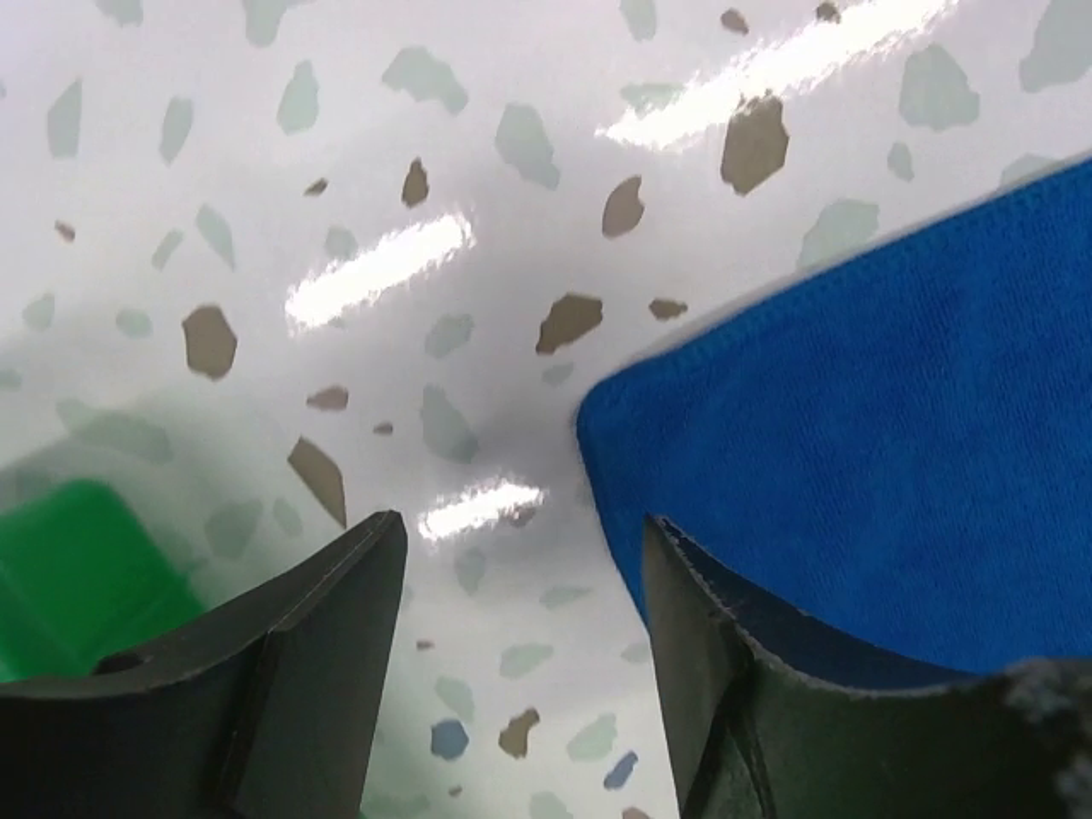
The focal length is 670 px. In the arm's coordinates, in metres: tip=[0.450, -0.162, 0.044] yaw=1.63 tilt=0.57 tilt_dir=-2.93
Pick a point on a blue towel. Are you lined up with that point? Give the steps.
Blue towel: at (871, 442)
Where the gripper would land: (534, 479)
Error right in the image ≈ 0.085 m
Error up in the image ≈ 0.012 m
Image right, in the arm's axes = (cos(yaw), sin(yaw)) = (cos(1.63), sin(1.63)) = (-0.059, 0.998)
Image up, in the arm's axes = (-sin(yaw), cos(yaw)) = (-0.998, -0.059)
Move = error right × image right + error up × image up = 0.085 × (-0.059, 0.998) + 0.012 × (-0.998, -0.059) = (-0.017, 0.084) m
Target = tip + move = (0.450, -0.162) + (-0.017, 0.084) = (0.433, -0.078) m
Distance to move = √((-0.017)² + 0.084²) = 0.086 m
Lined up (within 0.02 m)? 0.086 ≥ 0.02, so no
